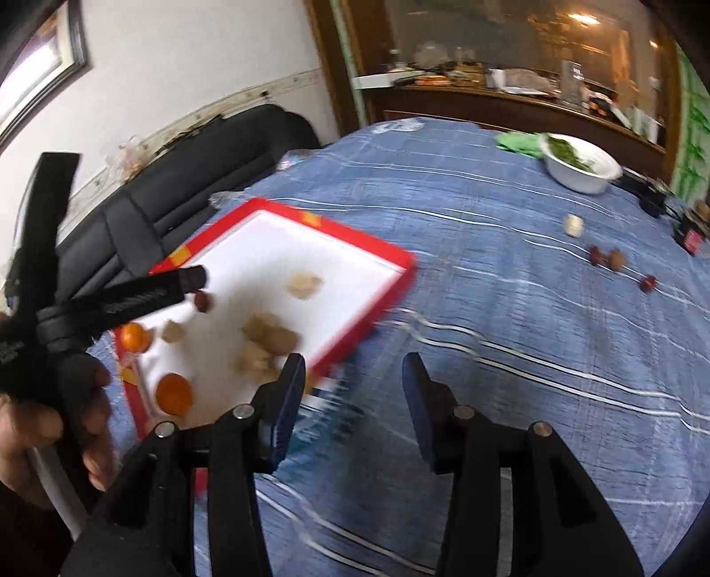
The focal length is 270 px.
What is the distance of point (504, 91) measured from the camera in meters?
0.549

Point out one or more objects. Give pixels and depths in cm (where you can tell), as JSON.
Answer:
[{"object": "green cloth", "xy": [516, 142], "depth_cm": 39.7}, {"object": "white bowl", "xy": [580, 175]}]

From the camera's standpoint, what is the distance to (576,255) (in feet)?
0.685

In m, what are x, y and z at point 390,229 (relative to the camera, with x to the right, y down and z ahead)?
(0.041, -0.068, 0.286)

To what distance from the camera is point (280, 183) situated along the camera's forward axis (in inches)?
16.71

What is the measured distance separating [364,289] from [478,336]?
0.332 feet

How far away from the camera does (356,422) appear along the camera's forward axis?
0.156m

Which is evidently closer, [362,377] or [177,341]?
[362,377]

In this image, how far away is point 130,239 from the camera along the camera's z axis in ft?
2.632

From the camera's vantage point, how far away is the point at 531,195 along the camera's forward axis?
0.292m

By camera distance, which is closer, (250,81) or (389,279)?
(389,279)

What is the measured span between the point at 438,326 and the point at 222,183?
3.675ft

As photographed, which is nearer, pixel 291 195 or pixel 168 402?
pixel 168 402

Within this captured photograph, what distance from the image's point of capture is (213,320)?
0.239 meters

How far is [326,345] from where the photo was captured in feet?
0.656

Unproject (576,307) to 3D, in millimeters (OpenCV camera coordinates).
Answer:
(190, 13, 174)

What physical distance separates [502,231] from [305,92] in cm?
150.8

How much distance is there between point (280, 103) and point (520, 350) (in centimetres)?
154.8
